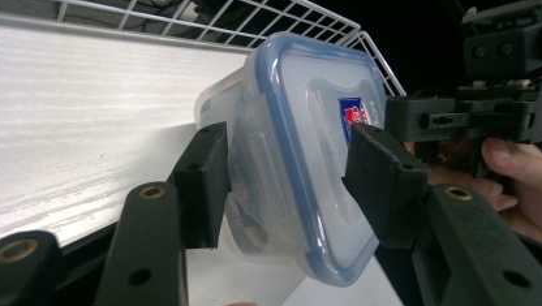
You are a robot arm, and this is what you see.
Relative to the camera, is the surface at (206, 212) nearer than the surface at (439, 126)? Format: JSON -> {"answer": true}
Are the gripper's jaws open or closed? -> Open, around a plastic container
Measure the surface at (241, 203) to the container seen at (300, 146), straight line. Report lengths in centimeters. Format: JSON -> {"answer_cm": 4.4}
Is the container seen at (300, 146) nearer to the camera than the surface at (81, 41), or the other way round? Format: JSON -> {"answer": "container seen at (300, 146)"}
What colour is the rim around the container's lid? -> Blue
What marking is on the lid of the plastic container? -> A small blue and red label
